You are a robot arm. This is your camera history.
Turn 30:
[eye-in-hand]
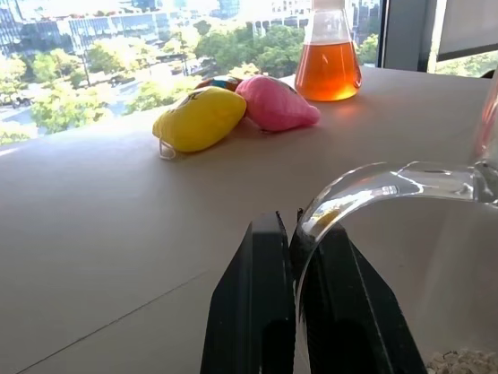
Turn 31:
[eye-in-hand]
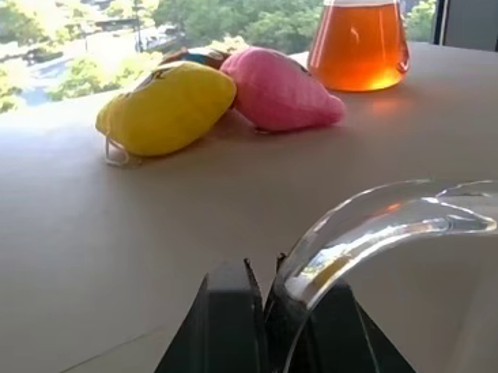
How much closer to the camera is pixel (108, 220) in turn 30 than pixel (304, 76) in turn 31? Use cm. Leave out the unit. 14.4
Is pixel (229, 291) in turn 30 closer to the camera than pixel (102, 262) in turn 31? Yes.
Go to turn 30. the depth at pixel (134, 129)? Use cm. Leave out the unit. 48.4
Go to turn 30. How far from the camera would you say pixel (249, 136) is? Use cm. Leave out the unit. 41.8
